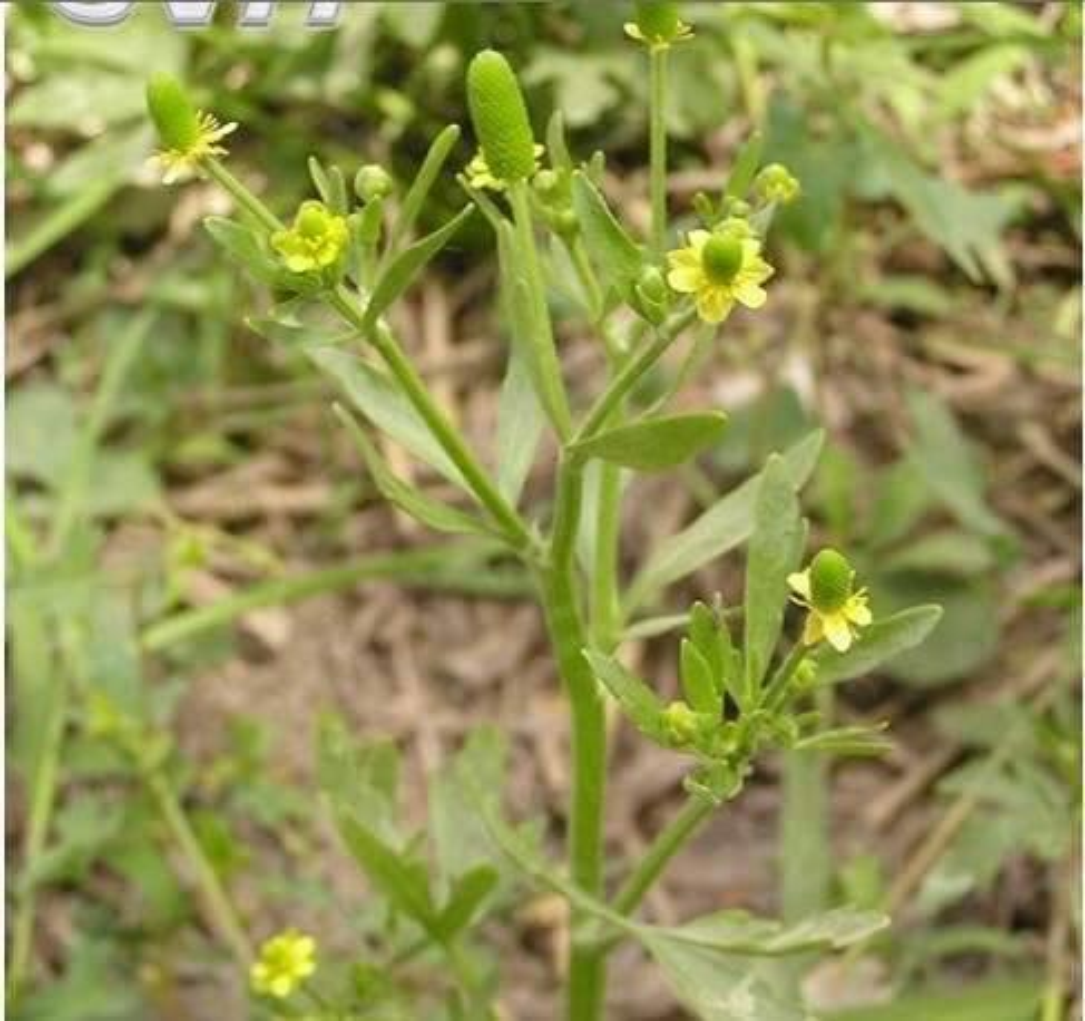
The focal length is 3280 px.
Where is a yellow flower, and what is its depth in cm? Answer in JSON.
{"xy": [720, 270], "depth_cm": 25.1}
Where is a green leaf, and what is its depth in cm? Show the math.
Pixel: (769, 567)
Edge pixels: (751, 696), (783, 460)
Size in pixels = √((783 − 751)² + (696 − 460)²) = 238 px
Actual size ≈ 2.0 cm
Distance from the camera = focal length × actual size / size in pixels = 3280 × 2.0 / 238 = 27.6 cm
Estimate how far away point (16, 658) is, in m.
0.395
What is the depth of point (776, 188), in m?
0.275
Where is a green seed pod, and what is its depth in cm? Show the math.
Pixel: (500, 117)
Edge pixels: (484, 50), (517, 179)
Size in pixels = √((517 − 484)² + (179 − 50)²) = 133 px
Actual size ≈ 1.1 cm
Distance from the camera = focal length × actual size / size in pixels = 3280 × 1.1 / 133 = 27.1 cm
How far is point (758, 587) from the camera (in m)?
0.271
